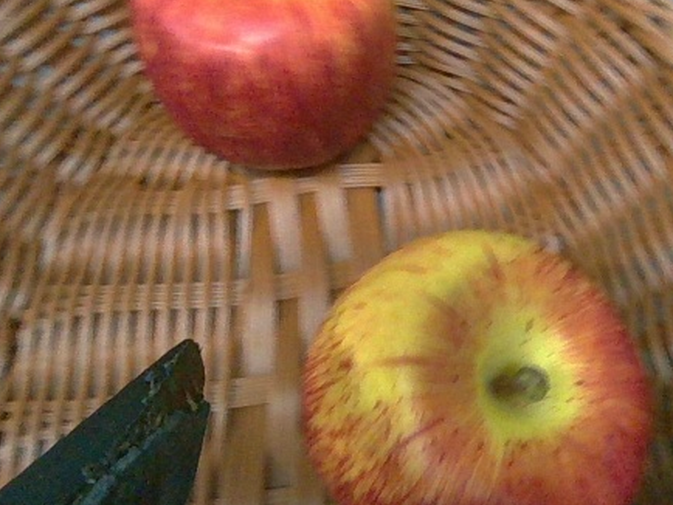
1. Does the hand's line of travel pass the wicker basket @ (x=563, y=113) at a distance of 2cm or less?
No
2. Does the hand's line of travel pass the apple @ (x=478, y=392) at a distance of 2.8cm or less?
Yes
